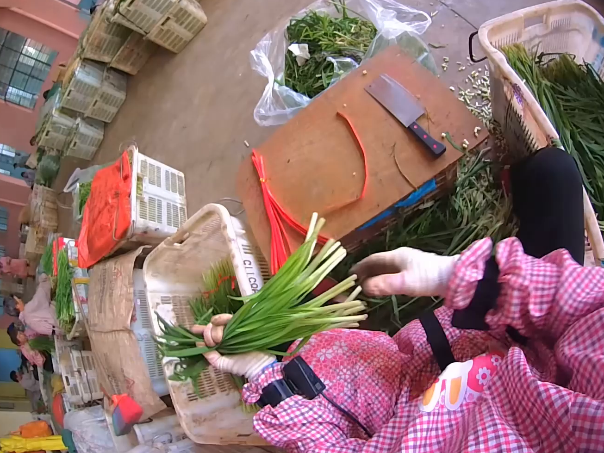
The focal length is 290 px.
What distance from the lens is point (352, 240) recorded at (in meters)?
0.79

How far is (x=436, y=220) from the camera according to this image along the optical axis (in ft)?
2.19

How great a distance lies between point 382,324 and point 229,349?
434 mm

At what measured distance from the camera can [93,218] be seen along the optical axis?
1190mm

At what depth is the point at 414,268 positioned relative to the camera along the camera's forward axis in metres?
0.33

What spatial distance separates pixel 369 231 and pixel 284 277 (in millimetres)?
436

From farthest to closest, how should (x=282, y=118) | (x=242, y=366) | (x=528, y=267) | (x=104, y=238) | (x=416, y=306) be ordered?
(x=104, y=238) → (x=282, y=118) → (x=416, y=306) → (x=242, y=366) → (x=528, y=267)

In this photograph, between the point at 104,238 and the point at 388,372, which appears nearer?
the point at 388,372

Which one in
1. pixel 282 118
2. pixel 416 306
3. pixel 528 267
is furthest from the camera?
pixel 282 118

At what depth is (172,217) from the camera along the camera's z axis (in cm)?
127.4

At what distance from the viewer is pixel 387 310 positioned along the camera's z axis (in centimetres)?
68.2

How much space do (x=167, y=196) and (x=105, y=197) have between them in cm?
32.9

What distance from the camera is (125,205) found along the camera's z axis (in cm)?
102.3

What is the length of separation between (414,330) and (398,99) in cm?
50.5

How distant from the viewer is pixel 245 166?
82.8cm

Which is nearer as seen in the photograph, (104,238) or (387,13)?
(387,13)

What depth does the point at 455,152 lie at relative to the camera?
1.712ft

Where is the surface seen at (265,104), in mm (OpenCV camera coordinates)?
(-116, -400, 871)

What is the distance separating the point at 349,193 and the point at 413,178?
0.15m

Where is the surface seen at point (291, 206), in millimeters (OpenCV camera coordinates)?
(-25, -50, 706)

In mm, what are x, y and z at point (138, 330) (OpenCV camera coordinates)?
(-683, 444, 999)

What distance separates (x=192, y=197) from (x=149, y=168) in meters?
0.28

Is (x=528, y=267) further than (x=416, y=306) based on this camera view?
No
